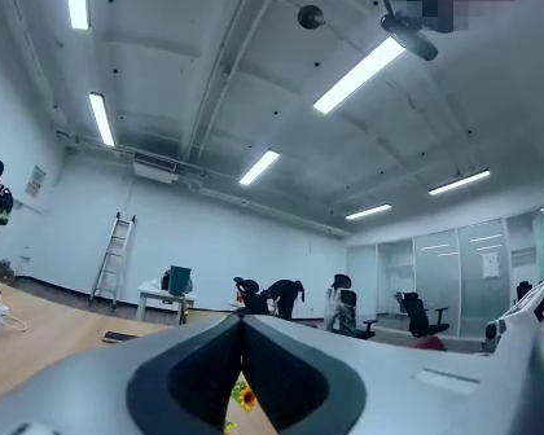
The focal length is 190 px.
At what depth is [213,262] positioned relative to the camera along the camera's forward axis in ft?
14.004

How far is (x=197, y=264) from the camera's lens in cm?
406.5

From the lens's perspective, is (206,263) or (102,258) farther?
(206,263)

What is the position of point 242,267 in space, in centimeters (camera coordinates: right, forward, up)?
(-69.0, 460.1, -121.5)

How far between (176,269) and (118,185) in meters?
3.348

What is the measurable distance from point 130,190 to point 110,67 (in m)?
2.635

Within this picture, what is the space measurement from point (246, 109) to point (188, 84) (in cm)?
103.0

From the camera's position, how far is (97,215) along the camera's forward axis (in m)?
3.155

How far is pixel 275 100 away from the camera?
9.429ft

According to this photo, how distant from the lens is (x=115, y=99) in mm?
2348

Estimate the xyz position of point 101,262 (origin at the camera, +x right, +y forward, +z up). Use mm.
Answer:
(-3340, 2934, -897)

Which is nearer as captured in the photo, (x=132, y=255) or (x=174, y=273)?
(x=174, y=273)

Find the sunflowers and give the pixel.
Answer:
(241,392)

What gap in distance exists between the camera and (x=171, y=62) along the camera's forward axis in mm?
1990

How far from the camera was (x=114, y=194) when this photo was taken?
11.326 feet

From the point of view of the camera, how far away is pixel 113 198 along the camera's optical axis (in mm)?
3419

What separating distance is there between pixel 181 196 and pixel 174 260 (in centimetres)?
154.5

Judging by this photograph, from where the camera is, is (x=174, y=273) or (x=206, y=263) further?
(x=206, y=263)
